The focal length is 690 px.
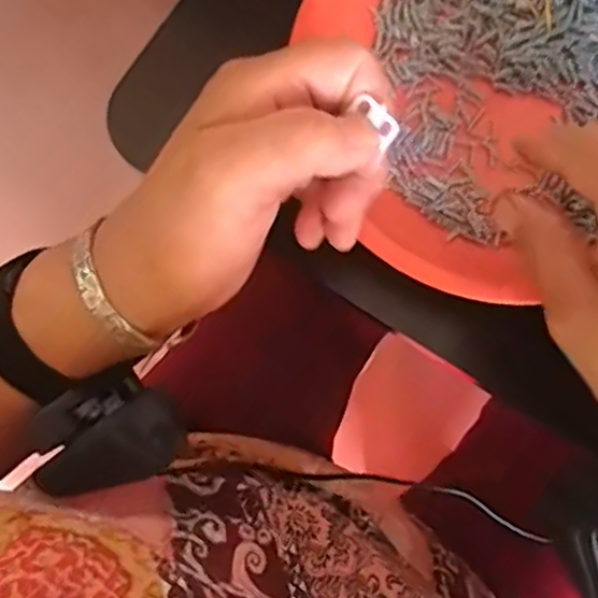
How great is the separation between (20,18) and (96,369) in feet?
4.97

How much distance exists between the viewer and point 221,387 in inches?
23.13

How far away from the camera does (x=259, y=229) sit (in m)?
0.23

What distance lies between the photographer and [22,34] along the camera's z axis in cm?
158.1

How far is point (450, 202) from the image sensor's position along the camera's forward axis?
31.7cm

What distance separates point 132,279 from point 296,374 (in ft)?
1.25

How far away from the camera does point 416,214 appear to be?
1.032 ft

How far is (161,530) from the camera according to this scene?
0.26 metres

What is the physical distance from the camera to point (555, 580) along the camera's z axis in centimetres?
53.9

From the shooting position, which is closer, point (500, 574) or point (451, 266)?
point (451, 266)

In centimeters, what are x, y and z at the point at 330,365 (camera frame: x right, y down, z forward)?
(2.8, 5.8, 60.8)

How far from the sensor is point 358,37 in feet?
1.08

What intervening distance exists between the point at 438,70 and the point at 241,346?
322mm

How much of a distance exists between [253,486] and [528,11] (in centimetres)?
26.3

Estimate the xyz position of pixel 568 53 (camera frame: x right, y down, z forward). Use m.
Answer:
(0.127, -0.116, 0.322)

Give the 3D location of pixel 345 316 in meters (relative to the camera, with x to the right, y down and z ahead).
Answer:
(0.042, 0.016, 0.606)

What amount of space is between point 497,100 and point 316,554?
226 millimetres

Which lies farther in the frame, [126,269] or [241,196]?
[126,269]

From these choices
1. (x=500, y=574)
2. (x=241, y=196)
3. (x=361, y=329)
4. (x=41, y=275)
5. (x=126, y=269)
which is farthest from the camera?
(x=361, y=329)

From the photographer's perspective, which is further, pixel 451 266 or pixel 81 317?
pixel 451 266

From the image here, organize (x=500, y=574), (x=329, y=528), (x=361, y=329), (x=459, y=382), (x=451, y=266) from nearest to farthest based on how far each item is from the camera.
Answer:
(x=451, y=266), (x=329, y=528), (x=500, y=574), (x=361, y=329), (x=459, y=382)

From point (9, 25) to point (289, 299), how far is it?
1.30 m

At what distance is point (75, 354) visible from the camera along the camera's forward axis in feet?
0.87
